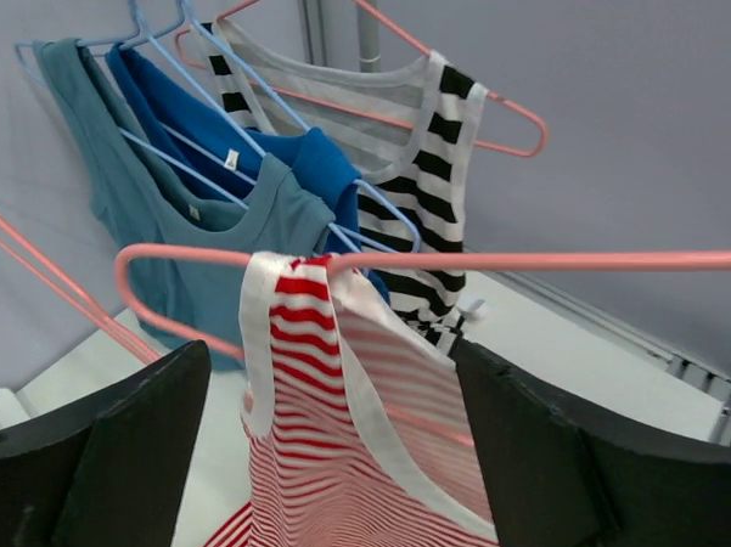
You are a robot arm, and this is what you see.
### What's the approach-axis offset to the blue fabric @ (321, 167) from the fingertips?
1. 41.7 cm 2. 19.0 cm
2.

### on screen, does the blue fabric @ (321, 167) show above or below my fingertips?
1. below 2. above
2.

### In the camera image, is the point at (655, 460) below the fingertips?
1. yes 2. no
1.

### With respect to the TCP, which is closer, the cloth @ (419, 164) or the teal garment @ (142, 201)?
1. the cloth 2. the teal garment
1.

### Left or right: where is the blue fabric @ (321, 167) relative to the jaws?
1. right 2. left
2.

